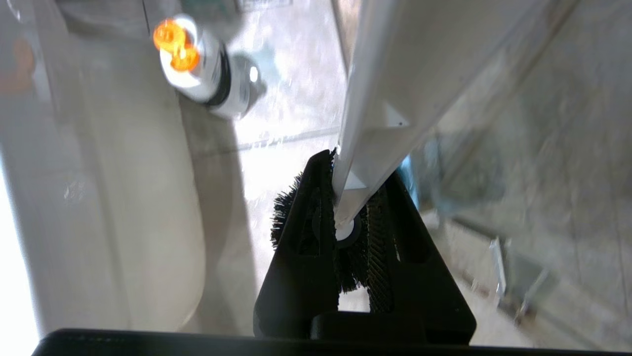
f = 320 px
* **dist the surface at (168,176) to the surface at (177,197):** 4 centimeters
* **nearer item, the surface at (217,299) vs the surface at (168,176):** The surface at (168,176)
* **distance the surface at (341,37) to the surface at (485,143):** 32 centimeters
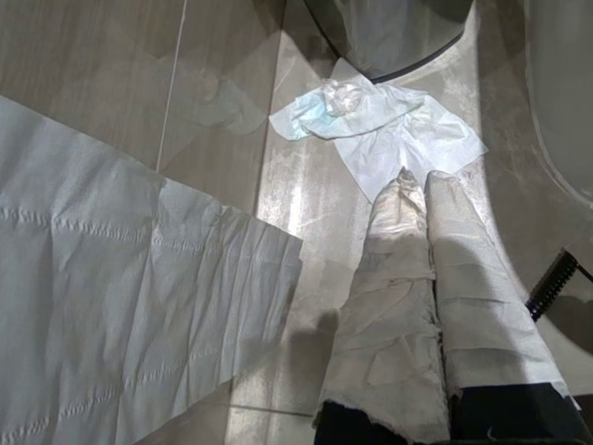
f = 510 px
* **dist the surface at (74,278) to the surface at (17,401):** 3 centimeters
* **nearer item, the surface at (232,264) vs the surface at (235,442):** The surface at (232,264)
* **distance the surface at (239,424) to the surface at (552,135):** 54 centimeters
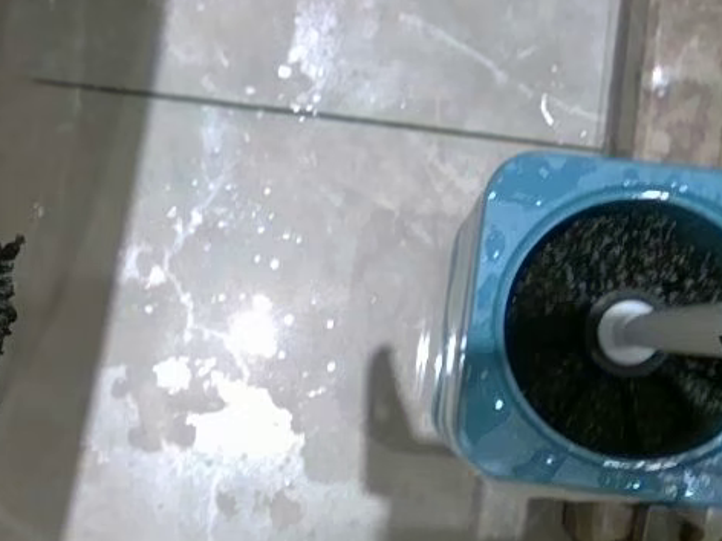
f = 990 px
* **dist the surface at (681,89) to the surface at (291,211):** 18 centimeters
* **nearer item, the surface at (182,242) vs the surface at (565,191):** The surface at (565,191)
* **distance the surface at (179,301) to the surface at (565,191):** 23 centimeters
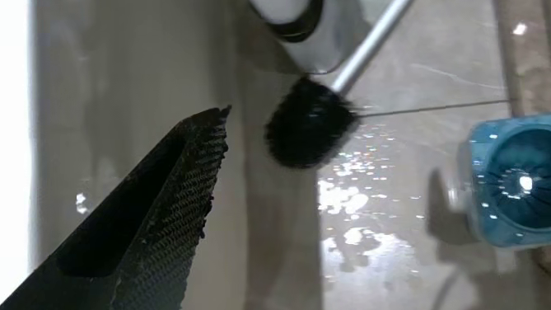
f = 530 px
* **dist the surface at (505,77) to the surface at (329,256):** 28 centimeters
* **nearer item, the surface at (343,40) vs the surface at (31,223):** The surface at (31,223)
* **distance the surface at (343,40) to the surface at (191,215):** 52 centimeters
